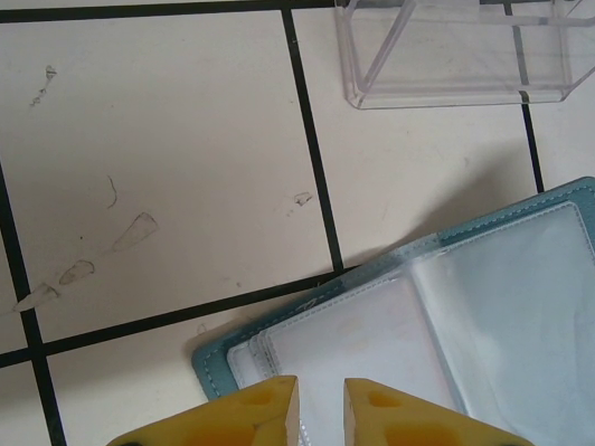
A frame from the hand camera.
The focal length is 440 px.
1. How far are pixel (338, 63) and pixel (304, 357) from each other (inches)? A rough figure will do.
4in
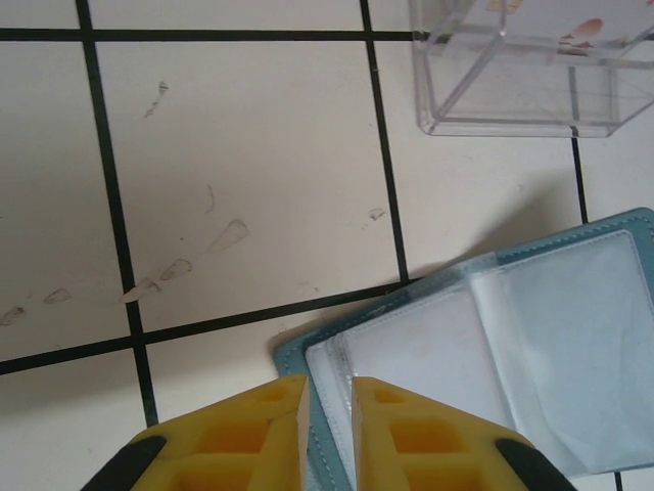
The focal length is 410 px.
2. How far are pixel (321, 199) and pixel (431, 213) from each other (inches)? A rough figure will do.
2in
